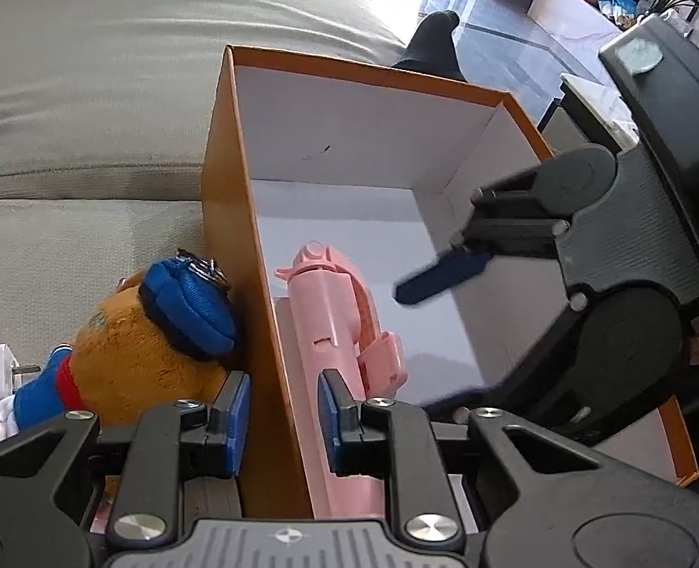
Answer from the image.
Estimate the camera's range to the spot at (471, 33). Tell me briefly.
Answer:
Roughly 2.069 metres.
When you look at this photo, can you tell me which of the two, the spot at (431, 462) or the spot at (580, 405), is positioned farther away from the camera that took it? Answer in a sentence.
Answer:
The spot at (580, 405) is farther.
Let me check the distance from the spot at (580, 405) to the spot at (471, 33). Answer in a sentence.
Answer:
It's about 2.307 metres.
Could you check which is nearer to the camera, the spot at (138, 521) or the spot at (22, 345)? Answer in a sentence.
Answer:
The spot at (138, 521) is in front.
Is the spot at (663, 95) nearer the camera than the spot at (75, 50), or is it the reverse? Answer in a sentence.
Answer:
It's the spot at (663, 95).
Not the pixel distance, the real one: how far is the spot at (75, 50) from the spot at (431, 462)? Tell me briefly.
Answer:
Roughly 0.486 metres in a straight line.
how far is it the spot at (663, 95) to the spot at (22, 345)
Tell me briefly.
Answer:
Just about 0.305 metres.
